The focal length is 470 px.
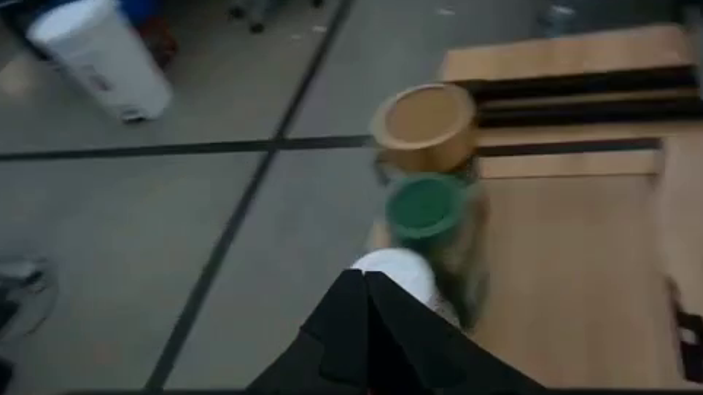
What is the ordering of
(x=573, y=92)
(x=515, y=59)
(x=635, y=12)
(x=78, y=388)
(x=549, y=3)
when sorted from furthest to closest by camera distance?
(x=549, y=3), (x=635, y=12), (x=78, y=388), (x=515, y=59), (x=573, y=92)

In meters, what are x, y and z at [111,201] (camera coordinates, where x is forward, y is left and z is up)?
(2.177, 1.136, -0.020)

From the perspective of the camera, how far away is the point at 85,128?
275.6cm

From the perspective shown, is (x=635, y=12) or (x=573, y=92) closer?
(x=573, y=92)

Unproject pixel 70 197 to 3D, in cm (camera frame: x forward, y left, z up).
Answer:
(231.3, 142.1, 0.1)

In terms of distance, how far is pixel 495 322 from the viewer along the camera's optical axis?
0.30m

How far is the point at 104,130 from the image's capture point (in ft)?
8.73

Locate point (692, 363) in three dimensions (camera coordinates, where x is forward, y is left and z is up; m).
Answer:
(0.337, -0.239, -0.117)

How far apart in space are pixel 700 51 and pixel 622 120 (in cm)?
11.9

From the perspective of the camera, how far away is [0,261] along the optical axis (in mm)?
2094

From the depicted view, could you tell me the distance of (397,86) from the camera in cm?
207.8

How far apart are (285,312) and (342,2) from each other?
1958 mm

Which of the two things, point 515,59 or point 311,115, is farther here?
point 311,115

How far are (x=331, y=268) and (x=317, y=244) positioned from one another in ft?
0.41

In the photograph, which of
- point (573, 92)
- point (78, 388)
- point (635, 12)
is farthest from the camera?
point (635, 12)

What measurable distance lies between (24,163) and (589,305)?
3210mm

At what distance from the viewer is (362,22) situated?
99.24 inches

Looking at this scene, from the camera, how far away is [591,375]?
0.876 ft

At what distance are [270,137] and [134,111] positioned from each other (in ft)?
3.11

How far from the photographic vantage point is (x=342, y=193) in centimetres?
176.1

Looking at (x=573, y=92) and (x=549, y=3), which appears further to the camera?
(x=549, y=3)

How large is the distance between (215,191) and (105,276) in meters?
0.56

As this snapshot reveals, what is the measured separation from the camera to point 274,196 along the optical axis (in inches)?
73.56
